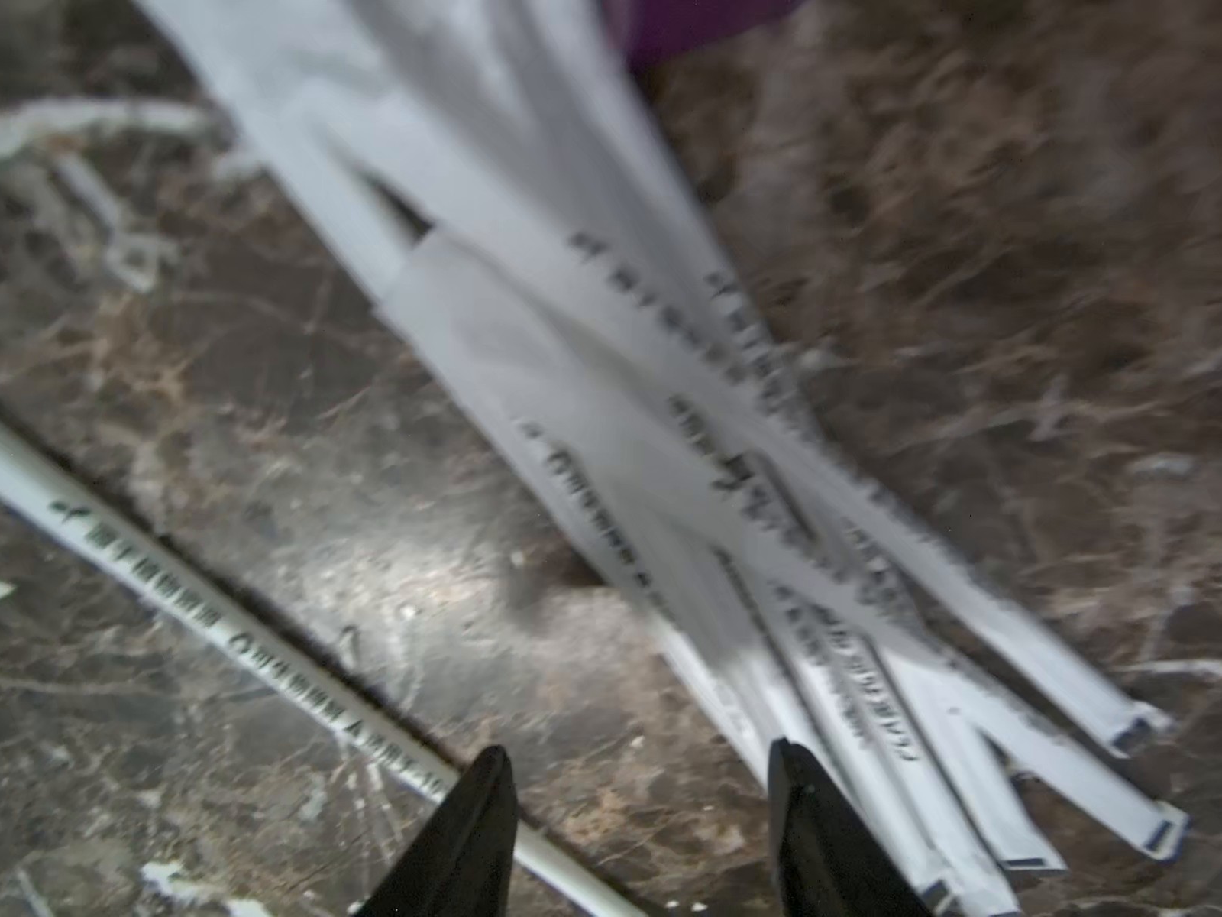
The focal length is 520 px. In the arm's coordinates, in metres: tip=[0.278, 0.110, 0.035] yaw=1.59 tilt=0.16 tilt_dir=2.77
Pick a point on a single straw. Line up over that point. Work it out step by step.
Single straw: pixel (174, 587)
Spot straight below the gripper: (633, 664)
Offset right in the picture ~ -0.097 m
Offset up in the picture ~ 0.022 m
Picture right, in the arm's axes = (cos(yaw), sin(yaw)) = (cos(1.59), sin(1.59)) = (-0.019, 1.000)
Picture up, in the arm's axes = (-sin(yaw), cos(yaw)) = (-1.000, -0.019)
Move = offset right * picture right + offset up * picture up = -0.097 * (-0.019, 1.000) + 0.022 * (-1.000, -0.019) = (-0.020, -0.097) m
Goal = tip + move = (0.278, 0.110) + (-0.020, -0.097) = (0.258, 0.013) m
Distance to move = sqrt((-0.020)**2 + (-0.097)**2) = 0.099 m
Already lined up (within 0.02 m)? 0.099 >= 0.02, so no
